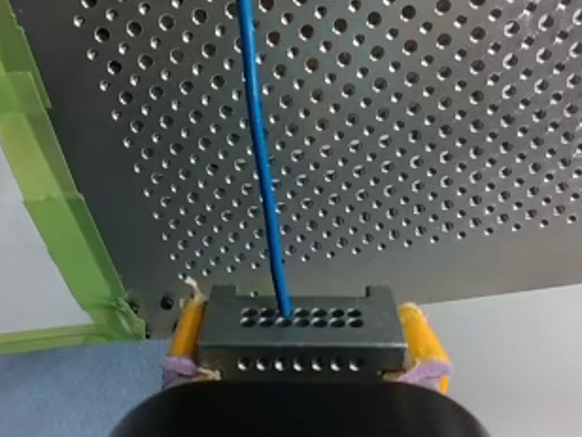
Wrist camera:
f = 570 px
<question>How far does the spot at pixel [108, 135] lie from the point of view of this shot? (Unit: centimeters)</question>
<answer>About 38.3 cm</answer>
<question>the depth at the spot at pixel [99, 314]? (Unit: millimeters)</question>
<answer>About 482 mm</answer>
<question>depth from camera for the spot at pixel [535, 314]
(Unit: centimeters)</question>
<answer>About 51.7 cm</answer>
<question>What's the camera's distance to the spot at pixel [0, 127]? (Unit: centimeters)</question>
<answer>About 38.0 cm</answer>
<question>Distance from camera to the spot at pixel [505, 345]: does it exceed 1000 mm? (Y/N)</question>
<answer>N</answer>
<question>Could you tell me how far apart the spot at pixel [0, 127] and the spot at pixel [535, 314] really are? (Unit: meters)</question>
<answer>About 0.461 m</answer>
